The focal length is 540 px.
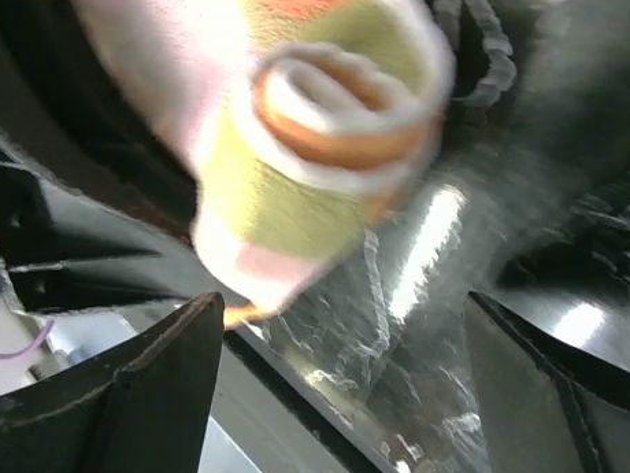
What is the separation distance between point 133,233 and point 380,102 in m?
0.10

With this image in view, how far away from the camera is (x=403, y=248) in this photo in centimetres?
17.0

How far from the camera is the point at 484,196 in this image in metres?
0.14

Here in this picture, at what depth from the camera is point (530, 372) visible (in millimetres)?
91

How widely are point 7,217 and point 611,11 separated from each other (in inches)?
6.87

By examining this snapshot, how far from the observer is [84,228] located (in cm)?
18.2

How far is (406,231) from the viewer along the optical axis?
16.4 centimetres

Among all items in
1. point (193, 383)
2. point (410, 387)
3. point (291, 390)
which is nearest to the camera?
point (193, 383)

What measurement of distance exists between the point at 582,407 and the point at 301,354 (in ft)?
0.64

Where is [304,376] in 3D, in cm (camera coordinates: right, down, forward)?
(-0.5, 7.0, 27.1)

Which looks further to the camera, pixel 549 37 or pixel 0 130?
pixel 0 130

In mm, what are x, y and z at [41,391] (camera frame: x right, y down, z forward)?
(-42, 24, 84)

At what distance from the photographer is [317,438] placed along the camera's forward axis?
0.30m

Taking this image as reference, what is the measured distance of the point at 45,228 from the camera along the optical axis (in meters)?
0.18

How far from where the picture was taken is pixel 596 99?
0.10 m

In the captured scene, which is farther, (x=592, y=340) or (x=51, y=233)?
(x=51, y=233)

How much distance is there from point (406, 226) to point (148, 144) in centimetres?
9.8

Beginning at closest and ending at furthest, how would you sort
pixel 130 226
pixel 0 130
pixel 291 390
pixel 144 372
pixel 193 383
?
pixel 144 372, pixel 193 383, pixel 0 130, pixel 130 226, pixel 291 390

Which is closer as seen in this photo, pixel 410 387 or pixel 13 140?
pixel 13 140

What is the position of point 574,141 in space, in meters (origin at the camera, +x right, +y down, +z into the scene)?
(0.056, -0.020, 0.112)

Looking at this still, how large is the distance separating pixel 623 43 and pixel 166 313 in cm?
32.9

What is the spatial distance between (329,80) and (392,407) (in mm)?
156

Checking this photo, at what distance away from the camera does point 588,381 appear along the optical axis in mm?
81
